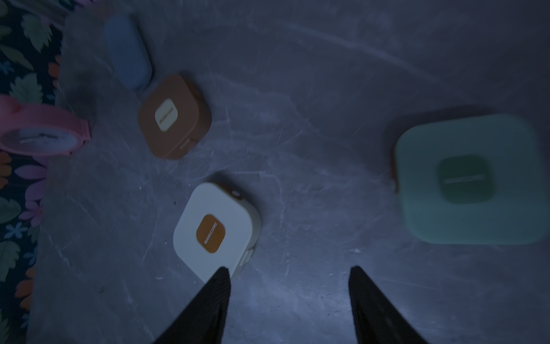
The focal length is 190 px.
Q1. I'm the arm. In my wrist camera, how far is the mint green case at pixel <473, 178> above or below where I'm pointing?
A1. up by 0.4 cm

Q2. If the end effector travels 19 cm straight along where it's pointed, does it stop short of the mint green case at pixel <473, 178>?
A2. no

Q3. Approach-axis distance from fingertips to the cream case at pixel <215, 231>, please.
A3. 13.2 cm

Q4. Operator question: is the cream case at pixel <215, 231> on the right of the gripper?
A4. no

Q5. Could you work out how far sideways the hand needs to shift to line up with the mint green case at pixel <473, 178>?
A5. right by 17.4 cm

